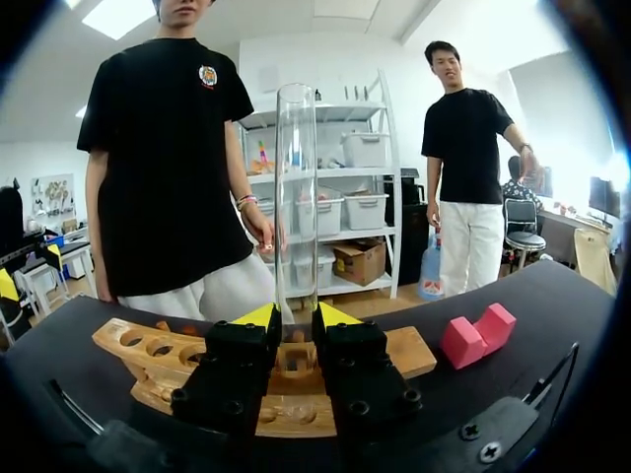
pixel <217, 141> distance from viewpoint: 40 cm
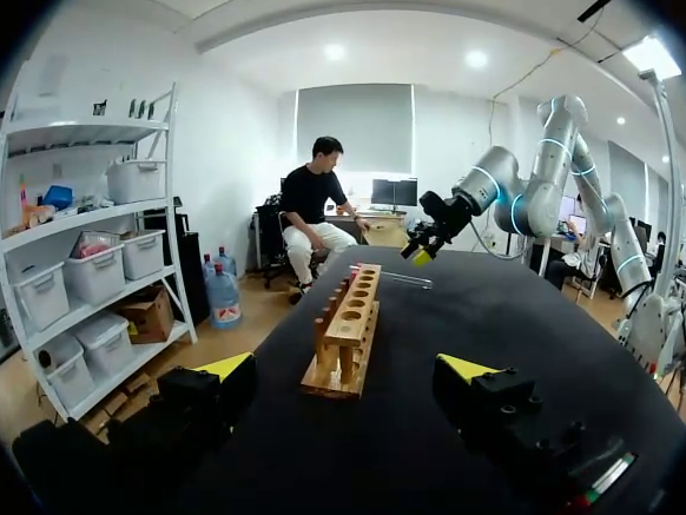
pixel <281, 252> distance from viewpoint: 254 cm
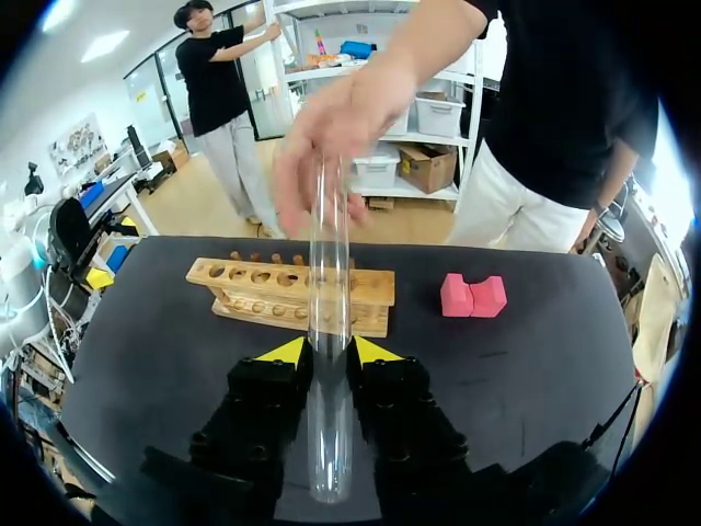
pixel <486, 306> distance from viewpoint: 24 cm
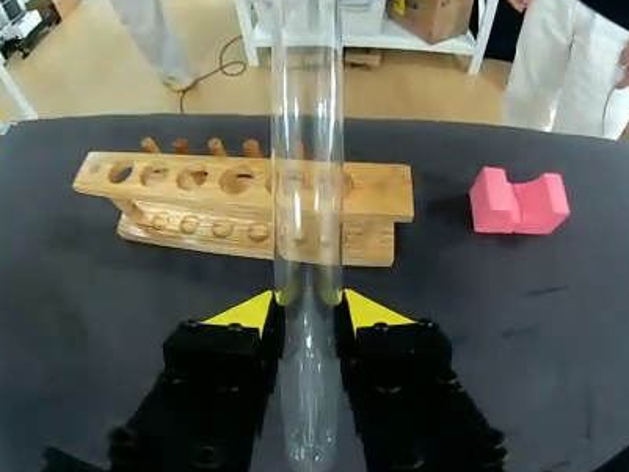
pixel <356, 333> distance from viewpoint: 9 cm
